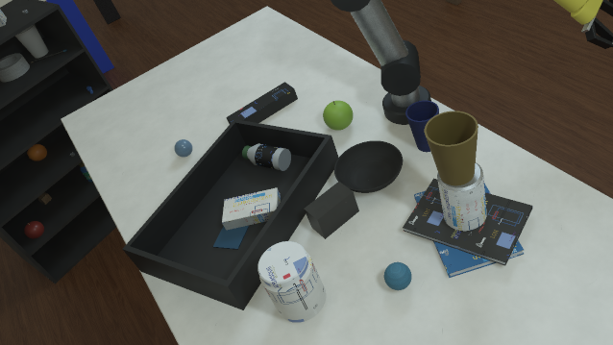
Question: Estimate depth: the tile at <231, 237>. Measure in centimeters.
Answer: 109.7

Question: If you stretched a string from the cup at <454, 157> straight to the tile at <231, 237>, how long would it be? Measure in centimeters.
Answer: 49.6

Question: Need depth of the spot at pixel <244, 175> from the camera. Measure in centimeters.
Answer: 122.2

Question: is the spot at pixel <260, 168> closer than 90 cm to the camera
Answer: no

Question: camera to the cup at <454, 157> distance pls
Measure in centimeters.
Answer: 80.4

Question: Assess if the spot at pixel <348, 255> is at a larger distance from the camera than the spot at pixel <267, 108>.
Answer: no

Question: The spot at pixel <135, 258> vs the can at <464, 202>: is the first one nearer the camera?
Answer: no

